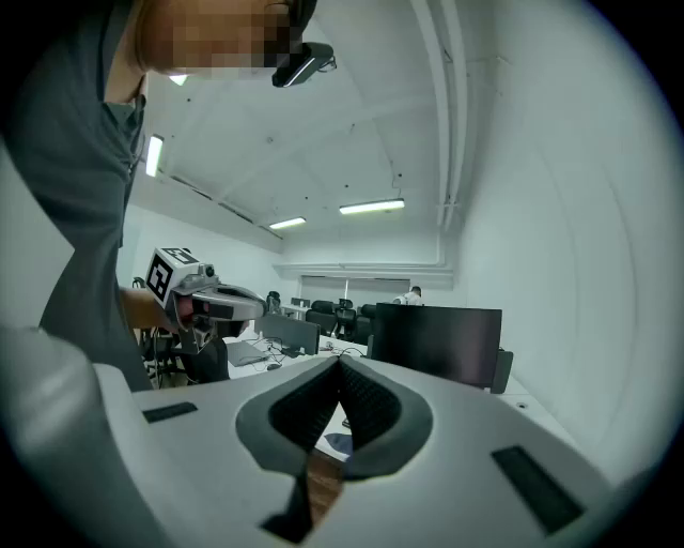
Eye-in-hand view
the spot at pixel (x=319, y=203) depth from viewpoint = 12 ft
deeper object, the spot at pixel (x=237, y=146) vs the dark monitor near (x=438, y=343) = the spot at pixel (x=237, y=146)
the spot at pixel (x=355, y=230) range from camera = 14 ft
distance to the spot at pixel (x=228, y=215) minus distance to the spot at pixel (x=239, y=310) = 12 ft
less depth (the spot at pixel (x=358, y=130) vs the spot at pixel (x=315, y=294)) = the spot at pixel (x=358, y=130)
distance between the dark monitor near (x=438, y=343) and the spot at pixel (x=315, y=294) = 15 ft
